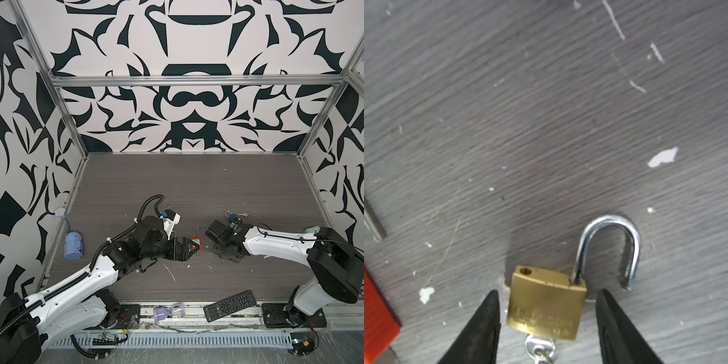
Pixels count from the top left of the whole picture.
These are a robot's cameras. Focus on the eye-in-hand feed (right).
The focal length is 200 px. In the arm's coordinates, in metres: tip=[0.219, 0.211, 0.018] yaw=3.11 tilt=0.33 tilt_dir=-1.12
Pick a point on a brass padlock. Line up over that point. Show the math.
Brass padlock: at (545, 302)
Going straight down, the gripper lands at: (547, 301)
Error right in the image ≈ -0.001 m
Error up in the image ≈ -0.001 m
Image right, in the arm's axes = (cos(yaw), sin(yaw)) = (cos(3.11), sin(3.11)) = (-1.000, 0.032)
Image up, in the arm's axes = (-sin(yaw), cos(yaw)) = (-0.032, -1.000)
Move = error right * image right + error up * image up = -0.001 * (-1.000, 0.032) + (-0.001) * (-0.032, -1.000) = (0.001, 0.001) m
New position = tip + move = (0.219, 0.211) + (0.001, 0.001) = (0.220, 0.212) m
Length of the move = sqrt(0.001^2 + 0.001^2) = 0.001 m
Lined up before the move (within 0.02 m)? 0.001 < 0.02, so yes
